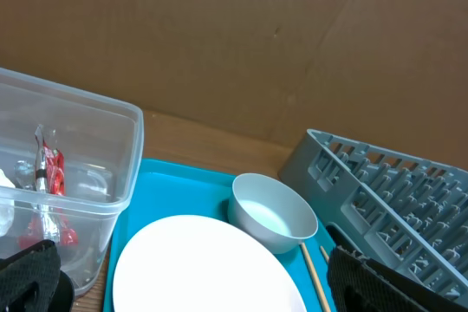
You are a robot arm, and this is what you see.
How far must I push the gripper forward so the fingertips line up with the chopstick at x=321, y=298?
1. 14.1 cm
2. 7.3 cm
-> 1
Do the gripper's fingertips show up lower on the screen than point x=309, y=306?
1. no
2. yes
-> 1
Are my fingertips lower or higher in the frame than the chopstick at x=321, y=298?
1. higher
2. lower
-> 1
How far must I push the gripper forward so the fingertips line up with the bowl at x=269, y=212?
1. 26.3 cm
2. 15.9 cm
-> 1
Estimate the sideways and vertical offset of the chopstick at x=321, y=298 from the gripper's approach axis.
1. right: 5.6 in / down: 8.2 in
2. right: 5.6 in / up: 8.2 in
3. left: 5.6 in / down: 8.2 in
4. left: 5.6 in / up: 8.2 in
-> 1
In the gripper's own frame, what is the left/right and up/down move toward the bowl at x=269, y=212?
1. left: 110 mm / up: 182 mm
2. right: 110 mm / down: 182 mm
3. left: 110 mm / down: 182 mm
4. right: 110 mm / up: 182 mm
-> 2
